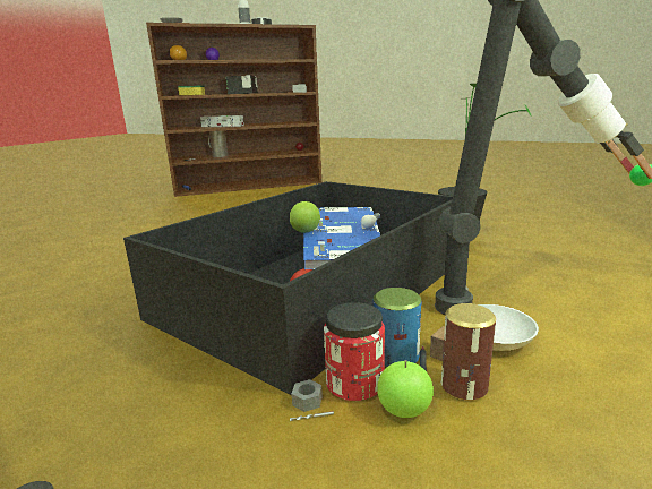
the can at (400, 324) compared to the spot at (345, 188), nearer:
the can at (400, 324)
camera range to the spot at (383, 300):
0.66 meters
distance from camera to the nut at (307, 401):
0.59 meters
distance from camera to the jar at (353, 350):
0.57 meters
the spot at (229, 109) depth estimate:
2.05 meters
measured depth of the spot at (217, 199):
1.84 meters
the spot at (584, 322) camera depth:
0.78 meters
